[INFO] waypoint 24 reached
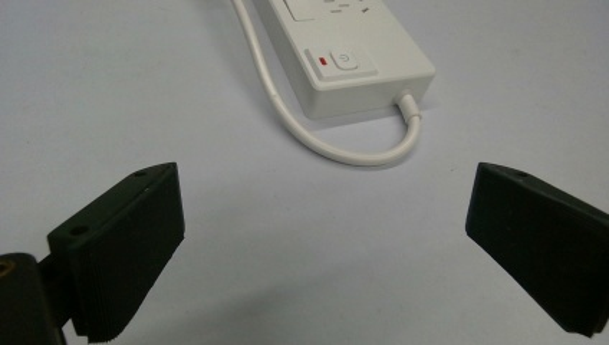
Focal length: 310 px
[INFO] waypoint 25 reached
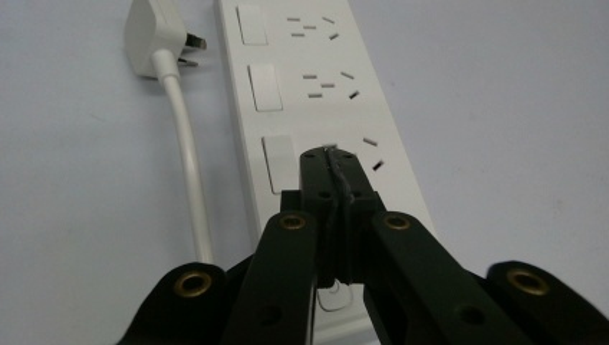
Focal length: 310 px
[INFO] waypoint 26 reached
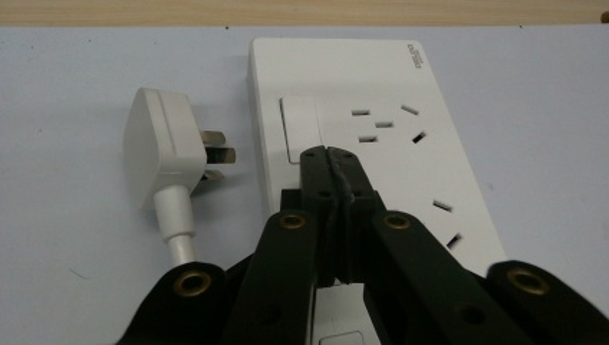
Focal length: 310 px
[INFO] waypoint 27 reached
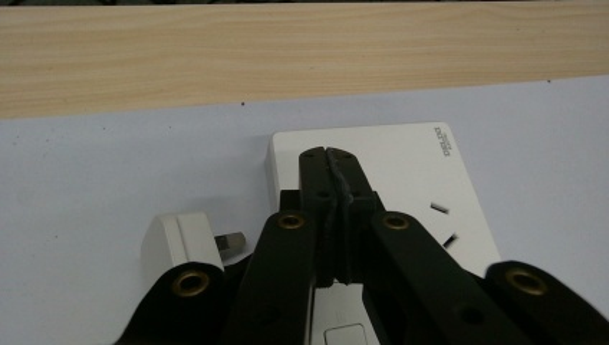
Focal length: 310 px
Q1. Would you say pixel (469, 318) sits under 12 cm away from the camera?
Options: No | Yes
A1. Yes

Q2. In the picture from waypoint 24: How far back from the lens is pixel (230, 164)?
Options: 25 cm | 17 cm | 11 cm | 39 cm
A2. 17 cm

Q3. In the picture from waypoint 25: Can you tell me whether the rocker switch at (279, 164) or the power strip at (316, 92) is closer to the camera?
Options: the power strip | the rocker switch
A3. the rocker switch

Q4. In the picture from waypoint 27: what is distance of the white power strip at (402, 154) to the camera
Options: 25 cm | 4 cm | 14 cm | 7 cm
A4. 14 cm

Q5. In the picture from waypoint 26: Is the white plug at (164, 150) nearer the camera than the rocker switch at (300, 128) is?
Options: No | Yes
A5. Yes

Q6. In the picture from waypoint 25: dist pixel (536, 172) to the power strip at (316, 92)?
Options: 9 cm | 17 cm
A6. 17 cm

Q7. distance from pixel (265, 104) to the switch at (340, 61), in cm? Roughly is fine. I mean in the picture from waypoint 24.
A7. 5 cm

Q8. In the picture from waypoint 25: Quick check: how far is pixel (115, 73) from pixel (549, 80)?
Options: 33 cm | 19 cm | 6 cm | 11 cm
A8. 33 cm

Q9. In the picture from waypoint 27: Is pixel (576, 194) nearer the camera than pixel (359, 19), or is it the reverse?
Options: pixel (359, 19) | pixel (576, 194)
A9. pixel (576, 194)

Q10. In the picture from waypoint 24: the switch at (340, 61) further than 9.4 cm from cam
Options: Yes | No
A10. Yes

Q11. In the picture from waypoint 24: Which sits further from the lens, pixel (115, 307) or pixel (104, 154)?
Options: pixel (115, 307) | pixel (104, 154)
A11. pixel (104, 154)

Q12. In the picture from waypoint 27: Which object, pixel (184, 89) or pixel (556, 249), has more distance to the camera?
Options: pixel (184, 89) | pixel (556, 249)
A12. pixel (184, 89)

